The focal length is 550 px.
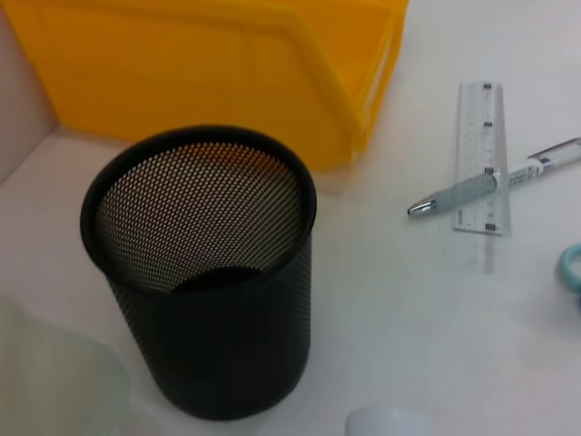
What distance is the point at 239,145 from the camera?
0.222 m

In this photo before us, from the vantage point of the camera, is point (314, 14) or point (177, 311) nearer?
point (177, 311)

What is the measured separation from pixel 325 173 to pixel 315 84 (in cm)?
8.1

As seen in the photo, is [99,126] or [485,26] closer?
[99,126]

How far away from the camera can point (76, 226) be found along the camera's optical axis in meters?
0.325

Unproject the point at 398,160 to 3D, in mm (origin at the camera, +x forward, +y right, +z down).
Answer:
(355, 73, -38)

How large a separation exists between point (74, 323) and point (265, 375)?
114 millimetres

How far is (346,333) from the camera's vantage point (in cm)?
27.4

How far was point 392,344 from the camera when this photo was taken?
0.269m

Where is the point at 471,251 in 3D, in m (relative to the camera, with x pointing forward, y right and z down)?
(0.305, 0.103, 0.017)

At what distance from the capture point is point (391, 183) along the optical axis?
0.342 m

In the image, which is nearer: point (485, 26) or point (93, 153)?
point (93, 153)

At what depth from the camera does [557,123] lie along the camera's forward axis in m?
0.373

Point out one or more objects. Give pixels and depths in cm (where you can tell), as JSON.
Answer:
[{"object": "trash can", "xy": [222, 336], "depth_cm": 19.1}, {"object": "clear ruler", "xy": [478, 155]}, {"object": "pen holder", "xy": [208, 272], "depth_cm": 28.5}]

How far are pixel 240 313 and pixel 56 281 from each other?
159 mm

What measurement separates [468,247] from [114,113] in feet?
0.748

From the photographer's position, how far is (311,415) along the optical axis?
248mm

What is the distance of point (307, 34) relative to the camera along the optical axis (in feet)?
0.843
